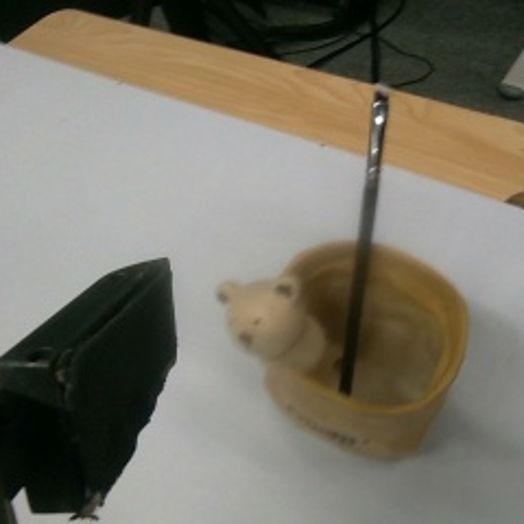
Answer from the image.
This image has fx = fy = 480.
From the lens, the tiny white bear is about 6 inches away.
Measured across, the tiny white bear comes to 1 inch.
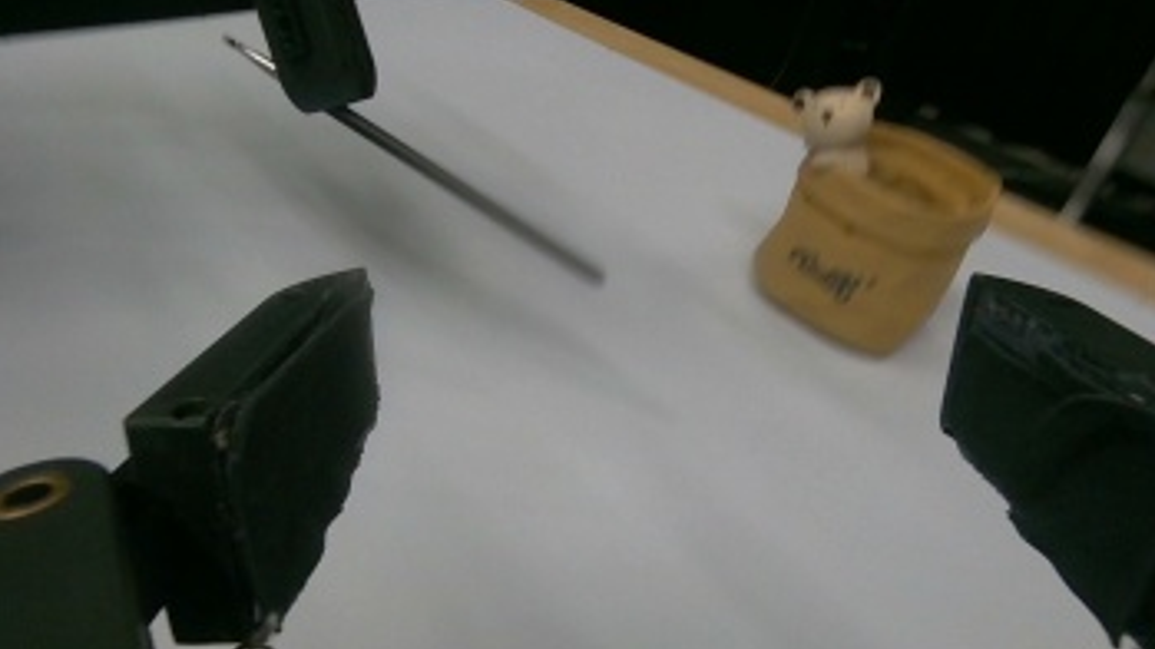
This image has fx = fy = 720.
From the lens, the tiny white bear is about 11 inches away.
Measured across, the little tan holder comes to 3 inches.
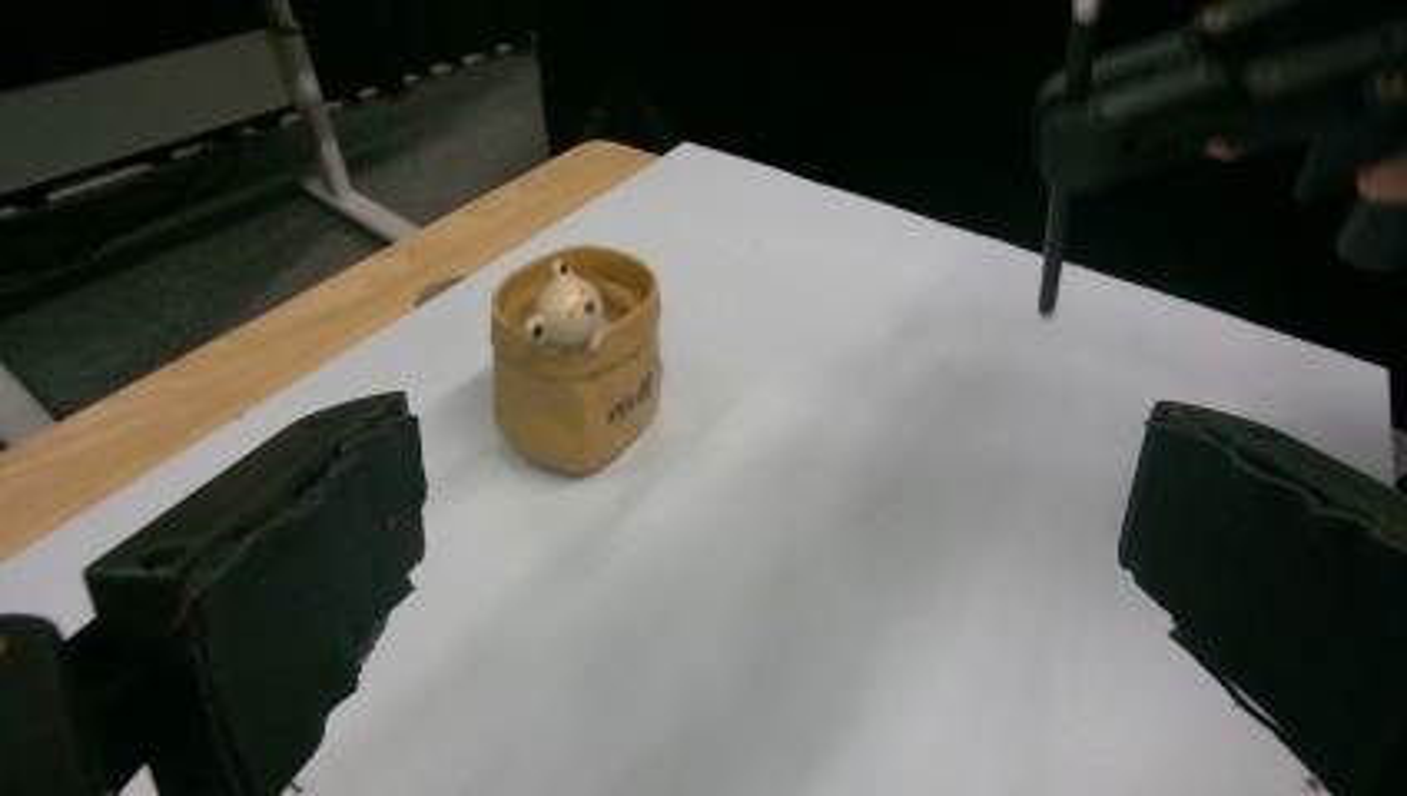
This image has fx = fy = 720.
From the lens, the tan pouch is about 12 inches away.
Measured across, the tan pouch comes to 3 inches.
